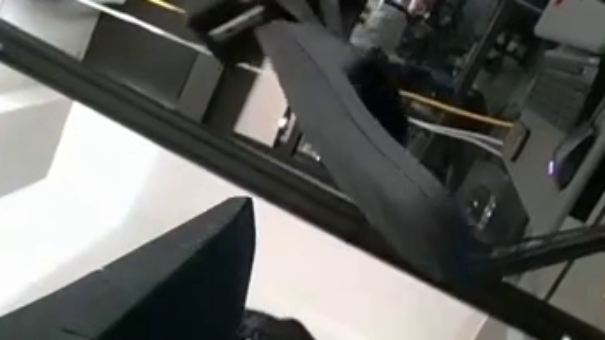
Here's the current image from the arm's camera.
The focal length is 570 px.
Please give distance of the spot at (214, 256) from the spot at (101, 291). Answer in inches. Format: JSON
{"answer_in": 0.8}
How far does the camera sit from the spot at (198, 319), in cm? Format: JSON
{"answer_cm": 8.8}
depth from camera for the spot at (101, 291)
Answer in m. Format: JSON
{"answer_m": 0.074}
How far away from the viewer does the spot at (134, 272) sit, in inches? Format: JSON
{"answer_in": 3.1}
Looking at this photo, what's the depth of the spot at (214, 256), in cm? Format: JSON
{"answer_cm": 9.1}
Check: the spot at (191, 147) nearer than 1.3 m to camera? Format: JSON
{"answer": true}
